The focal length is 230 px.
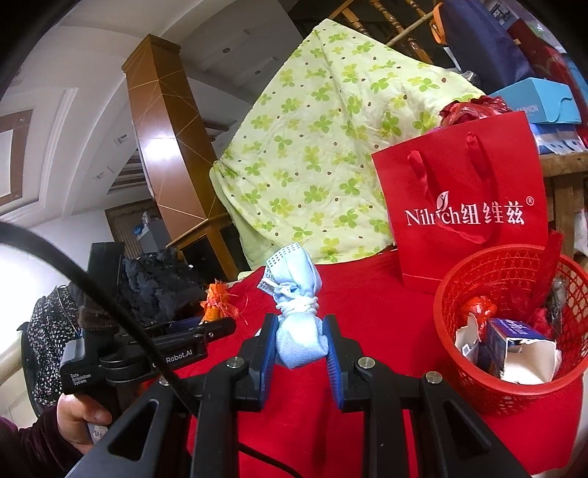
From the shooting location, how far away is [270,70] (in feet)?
8.29

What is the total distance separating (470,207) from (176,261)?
139.8cm

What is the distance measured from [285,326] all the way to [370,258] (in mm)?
804

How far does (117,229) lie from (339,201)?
4535 millimetres

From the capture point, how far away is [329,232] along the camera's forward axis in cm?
108.4

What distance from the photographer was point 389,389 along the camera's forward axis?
0.06 m

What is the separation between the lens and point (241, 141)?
1.22 m

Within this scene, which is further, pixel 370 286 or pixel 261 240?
pixel 261 240

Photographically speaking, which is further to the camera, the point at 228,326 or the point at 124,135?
the point at 124,135

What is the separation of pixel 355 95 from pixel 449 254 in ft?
2.57

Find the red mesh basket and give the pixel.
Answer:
(474, 287)

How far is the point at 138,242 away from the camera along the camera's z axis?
384.7cm

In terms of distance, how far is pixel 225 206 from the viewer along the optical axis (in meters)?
1.33

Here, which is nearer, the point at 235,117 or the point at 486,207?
the point at 486,207

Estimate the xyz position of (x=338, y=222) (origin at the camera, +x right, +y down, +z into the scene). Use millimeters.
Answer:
(200, -180, 1088)

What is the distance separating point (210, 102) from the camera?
2.54 meters

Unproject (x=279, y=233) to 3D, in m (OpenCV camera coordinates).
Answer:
(-0.093, -0.130, 1.141)

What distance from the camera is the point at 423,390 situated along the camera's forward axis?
2.41 inches
